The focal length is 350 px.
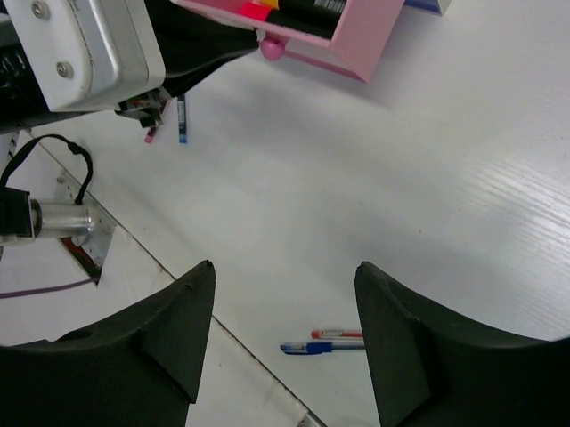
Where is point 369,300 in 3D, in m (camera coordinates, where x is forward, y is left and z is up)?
(0.125, -0.028, -0.030)

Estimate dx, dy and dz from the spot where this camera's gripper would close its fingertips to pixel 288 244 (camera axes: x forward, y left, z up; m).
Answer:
(0.258, 0.001, -0.009)

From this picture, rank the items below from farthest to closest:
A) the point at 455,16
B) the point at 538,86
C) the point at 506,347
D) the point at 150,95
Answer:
the point at 455,16 > the point at 538,86 > the point at 150,95 > the point at 506,347

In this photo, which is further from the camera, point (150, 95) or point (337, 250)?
point (337, 250)

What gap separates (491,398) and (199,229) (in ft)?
1.494

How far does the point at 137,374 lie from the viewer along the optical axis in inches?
2.81

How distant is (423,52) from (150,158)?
0.404 metres

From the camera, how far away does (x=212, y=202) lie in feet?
1.540

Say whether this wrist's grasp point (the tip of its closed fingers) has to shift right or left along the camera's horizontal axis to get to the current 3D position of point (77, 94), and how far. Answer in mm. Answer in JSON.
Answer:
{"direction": "left", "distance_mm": 78}

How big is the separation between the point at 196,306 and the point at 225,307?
0.357m

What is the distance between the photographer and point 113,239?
583mm

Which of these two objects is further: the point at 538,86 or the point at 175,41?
the point at 538,86

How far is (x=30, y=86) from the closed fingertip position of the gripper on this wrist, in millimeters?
170

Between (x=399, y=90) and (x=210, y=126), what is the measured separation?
25.0 centimetres

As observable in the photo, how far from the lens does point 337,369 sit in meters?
0.375

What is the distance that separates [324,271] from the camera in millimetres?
383

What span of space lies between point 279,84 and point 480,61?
210 millimetres

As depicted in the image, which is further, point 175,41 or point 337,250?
point 337,250

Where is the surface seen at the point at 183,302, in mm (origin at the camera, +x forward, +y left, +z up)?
(102, 32, -25)

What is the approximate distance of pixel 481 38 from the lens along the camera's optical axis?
0.985 feet

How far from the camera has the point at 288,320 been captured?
408 millimetres

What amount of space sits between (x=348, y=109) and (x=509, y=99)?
5.71 inches

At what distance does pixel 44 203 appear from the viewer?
0.562 metres

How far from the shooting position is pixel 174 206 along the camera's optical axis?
509 millimetres

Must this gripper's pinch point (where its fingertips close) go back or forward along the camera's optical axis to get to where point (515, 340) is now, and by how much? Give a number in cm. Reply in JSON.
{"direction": "back", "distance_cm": 7.9}

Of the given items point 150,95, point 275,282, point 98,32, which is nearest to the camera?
point 98,32

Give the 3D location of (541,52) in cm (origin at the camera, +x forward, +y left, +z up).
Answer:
(27.9, -20.1, 13.3)
